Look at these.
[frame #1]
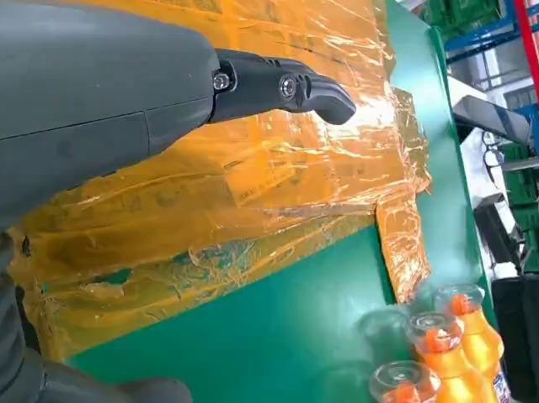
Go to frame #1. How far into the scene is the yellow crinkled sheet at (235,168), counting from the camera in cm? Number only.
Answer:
24.5
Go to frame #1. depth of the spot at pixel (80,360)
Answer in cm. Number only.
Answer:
16.2
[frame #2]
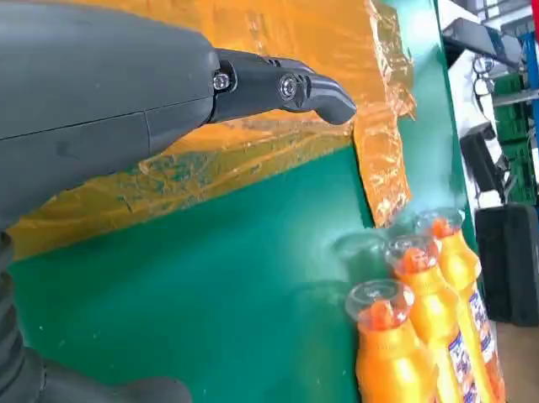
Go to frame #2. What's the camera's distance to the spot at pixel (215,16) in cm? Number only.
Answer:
24.1
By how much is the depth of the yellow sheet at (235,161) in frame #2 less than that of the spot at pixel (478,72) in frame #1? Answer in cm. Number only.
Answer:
230.7
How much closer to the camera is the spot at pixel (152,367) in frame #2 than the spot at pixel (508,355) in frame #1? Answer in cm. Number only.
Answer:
47.5
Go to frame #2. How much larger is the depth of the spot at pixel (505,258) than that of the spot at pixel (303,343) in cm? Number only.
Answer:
38.4
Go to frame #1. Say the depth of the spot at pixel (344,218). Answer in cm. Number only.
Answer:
34.5
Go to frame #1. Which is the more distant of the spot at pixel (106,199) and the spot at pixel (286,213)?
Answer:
spot at pixel (286,213)
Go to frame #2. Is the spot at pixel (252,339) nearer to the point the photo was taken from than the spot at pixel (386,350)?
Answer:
Yes
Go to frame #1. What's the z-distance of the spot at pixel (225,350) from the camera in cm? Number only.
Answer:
22.3
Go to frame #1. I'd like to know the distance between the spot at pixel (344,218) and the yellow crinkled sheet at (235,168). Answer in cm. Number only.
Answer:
14.3
